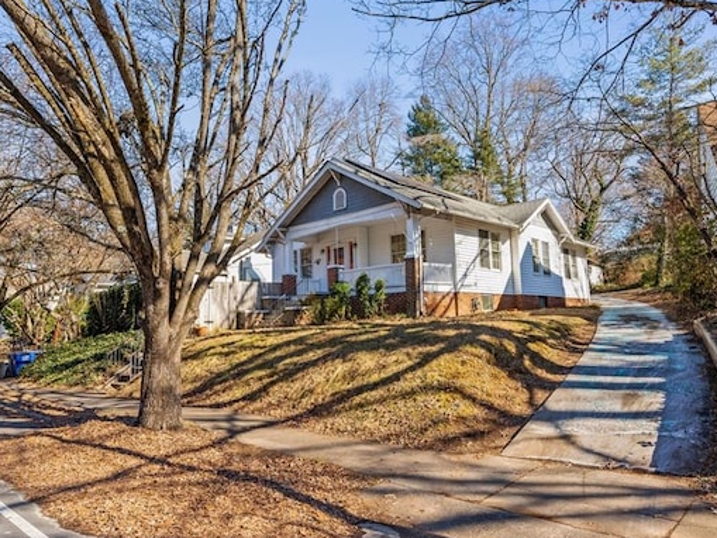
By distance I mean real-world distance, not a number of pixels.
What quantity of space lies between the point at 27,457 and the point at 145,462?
168 centimetres

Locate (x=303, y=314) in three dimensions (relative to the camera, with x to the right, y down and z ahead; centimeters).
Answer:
(-191, 159, 1853)

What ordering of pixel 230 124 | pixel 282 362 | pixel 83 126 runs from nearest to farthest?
pixel 83 126 < pixel 230 124 < pixel 282 362

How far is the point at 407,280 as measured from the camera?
665 inches

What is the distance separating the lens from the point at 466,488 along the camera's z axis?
557cm

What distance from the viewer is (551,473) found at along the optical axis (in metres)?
5.83

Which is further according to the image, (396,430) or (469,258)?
(469,258)

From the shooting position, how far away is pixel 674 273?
1622 cm

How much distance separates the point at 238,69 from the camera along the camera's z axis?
27.2 feet

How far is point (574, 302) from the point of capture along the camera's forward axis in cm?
2521

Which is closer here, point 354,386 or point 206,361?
point 354,386

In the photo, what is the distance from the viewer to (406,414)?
795 centimetres

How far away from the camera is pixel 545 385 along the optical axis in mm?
9071

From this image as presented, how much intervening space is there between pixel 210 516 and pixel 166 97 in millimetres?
6806

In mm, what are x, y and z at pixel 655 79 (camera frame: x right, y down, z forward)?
(13587, -8662, 23844)

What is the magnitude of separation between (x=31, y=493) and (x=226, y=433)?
10.1ft

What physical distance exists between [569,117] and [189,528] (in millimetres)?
11018

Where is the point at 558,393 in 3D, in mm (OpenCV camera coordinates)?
(3260, 2028, 8617)

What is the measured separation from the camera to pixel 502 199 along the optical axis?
38943 millimetres

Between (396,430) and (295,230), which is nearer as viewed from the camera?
(396,430)

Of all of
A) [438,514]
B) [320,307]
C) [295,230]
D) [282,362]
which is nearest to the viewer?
[438,514]

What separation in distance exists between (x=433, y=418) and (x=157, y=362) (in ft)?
13.1

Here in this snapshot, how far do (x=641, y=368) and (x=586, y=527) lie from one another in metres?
5.92
